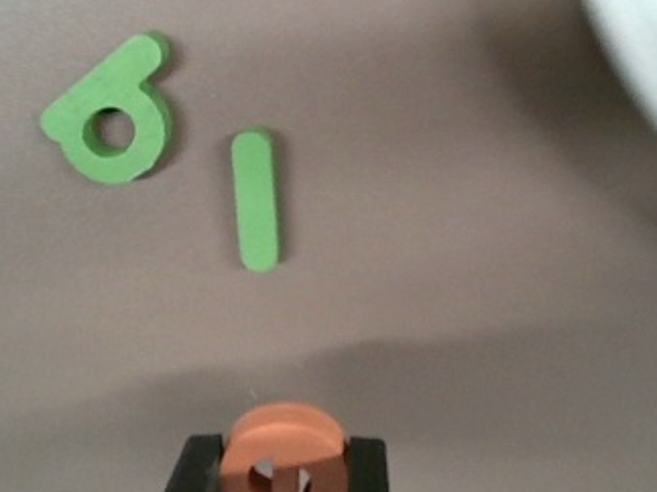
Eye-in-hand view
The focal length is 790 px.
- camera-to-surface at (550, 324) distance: 192 mm
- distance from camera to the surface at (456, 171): 180 mm
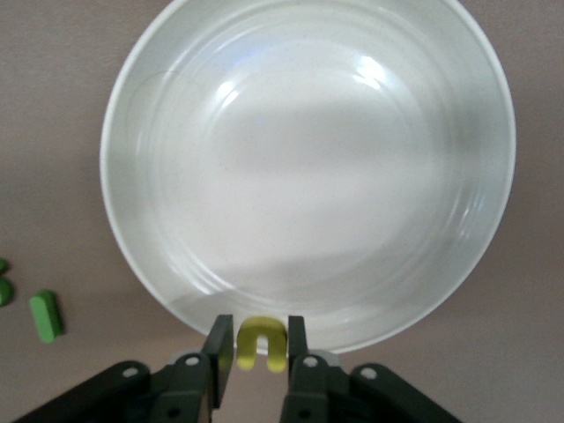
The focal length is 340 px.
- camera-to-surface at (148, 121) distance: 162 mm
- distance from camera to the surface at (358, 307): 206 mm
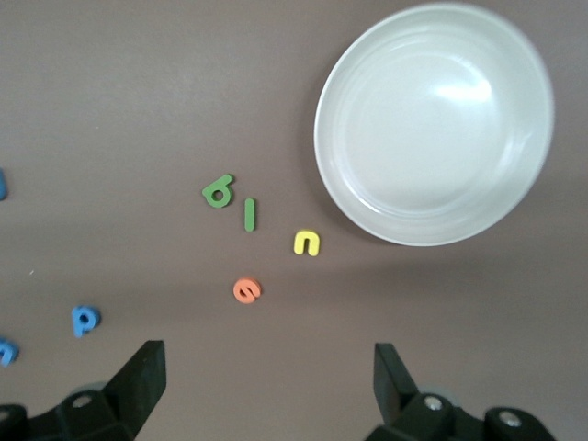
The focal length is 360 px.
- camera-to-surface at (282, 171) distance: 339 mm
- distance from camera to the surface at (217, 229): 356 mm
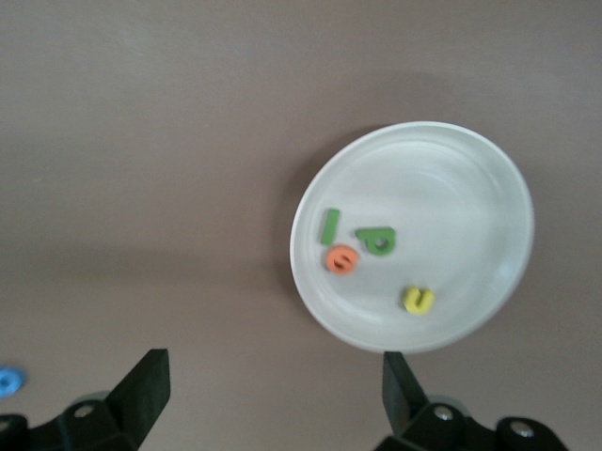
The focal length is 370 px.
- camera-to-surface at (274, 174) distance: 295 mm
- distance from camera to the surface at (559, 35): 274 mm
